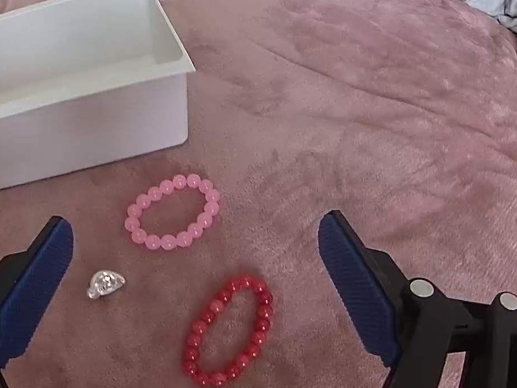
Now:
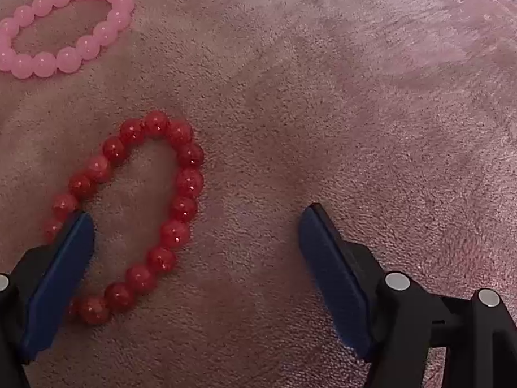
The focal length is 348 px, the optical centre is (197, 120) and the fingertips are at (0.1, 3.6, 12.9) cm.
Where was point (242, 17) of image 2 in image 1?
[290, 207]
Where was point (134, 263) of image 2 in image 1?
[238, 354]
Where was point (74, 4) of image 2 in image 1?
[177, 192]
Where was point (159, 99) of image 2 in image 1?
[244, 266]
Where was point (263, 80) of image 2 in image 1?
[303, 250]
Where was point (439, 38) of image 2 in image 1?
[423, 194]
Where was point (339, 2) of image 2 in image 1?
[353, 182]
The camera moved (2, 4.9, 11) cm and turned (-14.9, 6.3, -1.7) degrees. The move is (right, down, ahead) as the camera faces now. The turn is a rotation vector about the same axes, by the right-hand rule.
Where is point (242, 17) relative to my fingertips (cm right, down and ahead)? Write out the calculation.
In image 1: (290, 207)
Lens distortion: too large to triangulate
Depth by eye ≈ 16.7 cm
Right of the camera ≈ 2.2 cm
Down from the camera ≈ -5.2 cm
Offset = (right, down, depth) − fingertips = (2.2, -5.2, 16.7) − (0.1, 3.6, 12.9) = (2.1, -8.8, 3.8) cm
Between the fingers? no
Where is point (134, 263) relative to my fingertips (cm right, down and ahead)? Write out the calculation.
In image 1: (238, 354)
Lens distortion: too large to triangulate
Depth by eye ≈ 10.4 cm
Right of the camera ≈ -2.0 cm
Down from the camera ≈ 4.6 cm
Offset = (right, down, depth) − fingertips = (-2.0, 4.6, 10.4) − (0.1, 3.6, 12.9) = (-2.1, 1.0, -2.5) cm
Between the fingers? maybe
